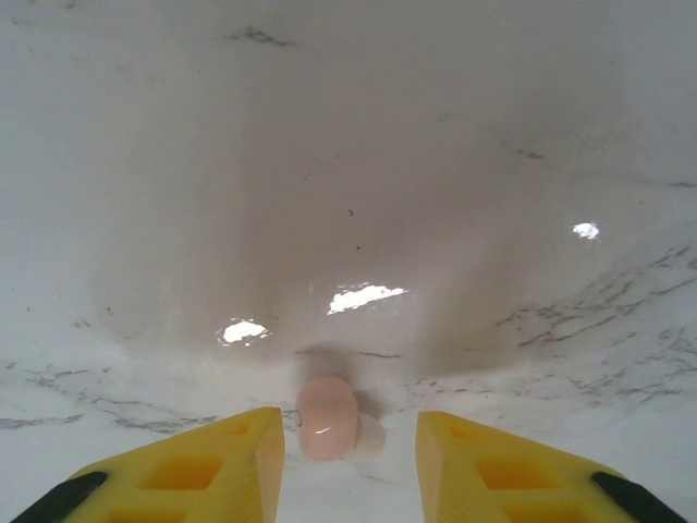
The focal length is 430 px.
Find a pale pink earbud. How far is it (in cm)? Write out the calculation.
Location: (334, 430)
Endpoints: (340, 378), (340, 458)
Size in pixels = 458 - 378 = 80 px
Physical size: about 1.8 cm
Depth = focal length * physical size / size in pixels = 430 * 1.8 / 80 = 9.7 cm
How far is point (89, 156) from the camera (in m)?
0.084
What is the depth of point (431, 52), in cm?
7.1
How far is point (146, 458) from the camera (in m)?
0.068
